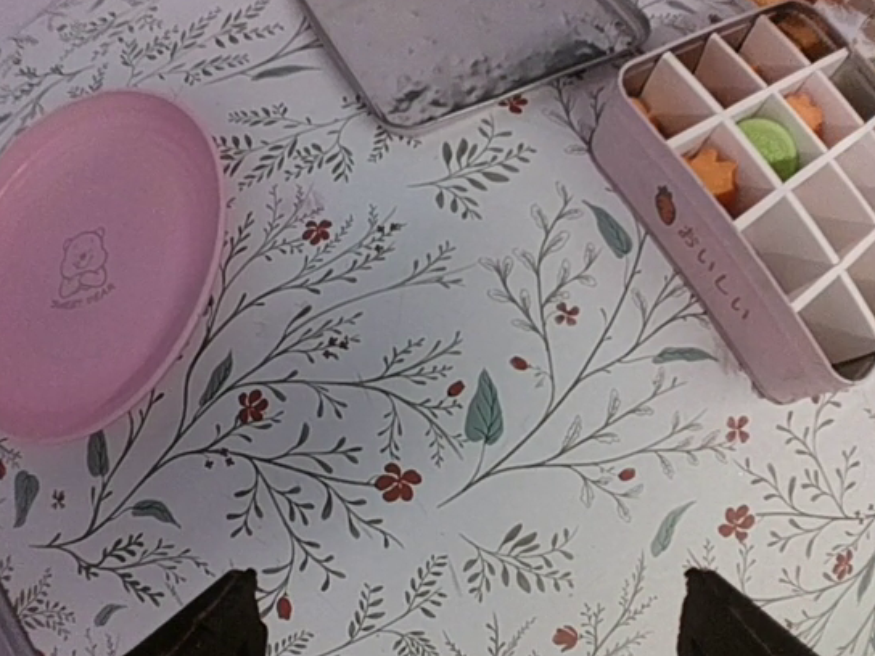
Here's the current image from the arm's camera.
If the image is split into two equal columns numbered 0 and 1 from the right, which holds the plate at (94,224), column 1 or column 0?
column 1
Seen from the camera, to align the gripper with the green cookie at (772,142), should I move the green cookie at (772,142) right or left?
left
